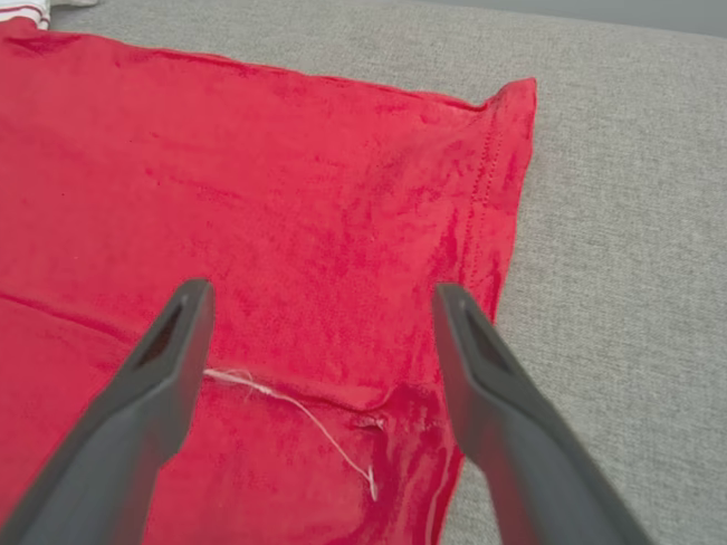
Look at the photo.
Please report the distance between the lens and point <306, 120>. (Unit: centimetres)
25.6 cm
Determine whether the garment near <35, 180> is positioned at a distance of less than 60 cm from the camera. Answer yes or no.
Yes
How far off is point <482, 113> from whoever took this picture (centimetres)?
25.2 cm
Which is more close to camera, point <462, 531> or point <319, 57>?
Point <462, 531>
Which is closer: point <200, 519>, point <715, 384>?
Point <200, 519>
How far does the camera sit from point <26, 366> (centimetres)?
18.4 cm
